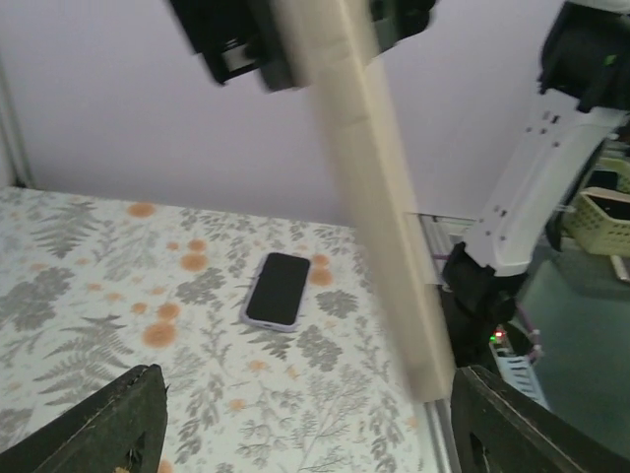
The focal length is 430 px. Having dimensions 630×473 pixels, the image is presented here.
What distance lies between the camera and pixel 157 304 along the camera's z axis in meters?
0.575

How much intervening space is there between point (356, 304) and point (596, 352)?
344mm

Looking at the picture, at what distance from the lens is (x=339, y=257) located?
0.713 metres

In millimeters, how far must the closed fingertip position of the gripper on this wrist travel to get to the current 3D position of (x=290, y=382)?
436

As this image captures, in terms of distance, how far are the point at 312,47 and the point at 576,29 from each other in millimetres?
404

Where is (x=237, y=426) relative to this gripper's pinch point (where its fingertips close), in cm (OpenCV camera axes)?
(-8.2, 17.0, 36.0)

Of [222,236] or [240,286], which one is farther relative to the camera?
[222,236]

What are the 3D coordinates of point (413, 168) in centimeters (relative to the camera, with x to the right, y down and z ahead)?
(18.3, -12.5, 79.7)

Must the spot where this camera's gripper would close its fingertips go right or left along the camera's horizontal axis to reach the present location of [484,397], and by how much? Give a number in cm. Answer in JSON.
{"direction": "right", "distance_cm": 3.2}

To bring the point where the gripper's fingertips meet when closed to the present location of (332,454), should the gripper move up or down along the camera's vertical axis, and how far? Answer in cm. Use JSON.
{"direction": "down", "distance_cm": 19.4}

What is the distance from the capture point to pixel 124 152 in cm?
77.0

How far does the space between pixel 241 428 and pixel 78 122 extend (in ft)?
1.978

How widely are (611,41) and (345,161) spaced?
15.20 inches

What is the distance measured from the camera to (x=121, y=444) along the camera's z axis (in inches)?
2.93

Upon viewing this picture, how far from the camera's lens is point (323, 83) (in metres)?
0.077

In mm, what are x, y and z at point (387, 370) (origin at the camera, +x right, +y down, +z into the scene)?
(91, 169, 542)

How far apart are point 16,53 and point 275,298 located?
1.897 ft

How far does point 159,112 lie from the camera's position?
2.390ft

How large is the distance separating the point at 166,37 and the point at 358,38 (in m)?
0.690

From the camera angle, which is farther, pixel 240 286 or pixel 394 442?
pixel 240 286

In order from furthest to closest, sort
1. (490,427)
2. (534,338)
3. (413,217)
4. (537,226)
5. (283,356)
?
1. (413,217)
2. (534,338)
3. (283,356)
4. (537,226)
5. (490,427)

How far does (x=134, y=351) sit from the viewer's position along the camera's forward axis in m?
0.509

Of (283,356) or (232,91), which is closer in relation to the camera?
(283,356)

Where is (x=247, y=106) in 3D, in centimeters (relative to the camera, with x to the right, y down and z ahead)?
(-11.6, -22.2, 72.6)

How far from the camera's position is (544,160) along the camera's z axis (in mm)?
419

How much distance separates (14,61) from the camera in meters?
0.674

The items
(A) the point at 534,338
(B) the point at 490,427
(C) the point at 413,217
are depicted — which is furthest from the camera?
(C) the point at 413,217
